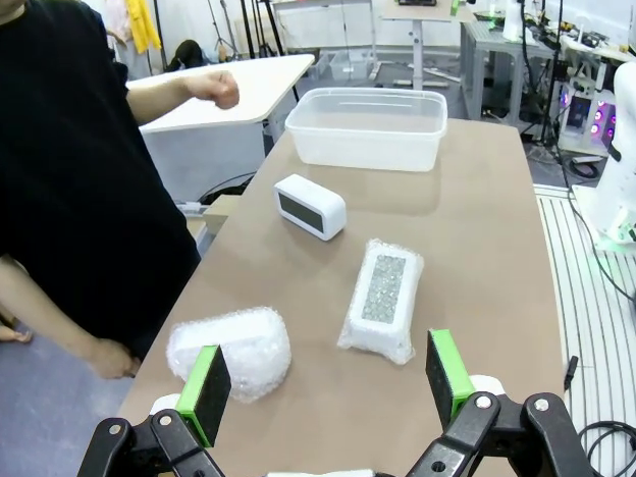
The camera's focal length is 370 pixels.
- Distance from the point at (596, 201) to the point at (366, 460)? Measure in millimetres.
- I'd say 775 mm.
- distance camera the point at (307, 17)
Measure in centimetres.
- That's 336.9 cm.
